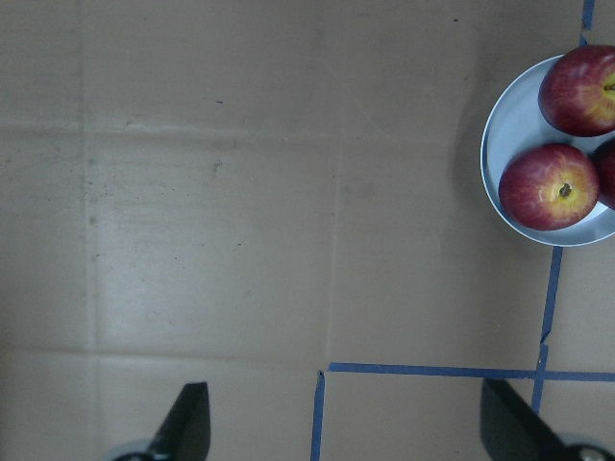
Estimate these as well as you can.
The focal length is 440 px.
**Distance and direction, both horizontal and vertical, from the gripper's aim to the streaky apple at (548, 189)?
A. right 0.193 m / down 0.073 m
B. right 0.193 m / up 0.073 m
C. left 0.193 m / up 0.073 m
D. left 0.193 m / down 0.073 m**
B. right 0.193 m / up 0.073 m

**How much further along its pointing direction must the tool tip go to reach the level of the streaky apple at (548, 189)?
A. 0.230 m
B. 0.459 m**
A. 0.230 m

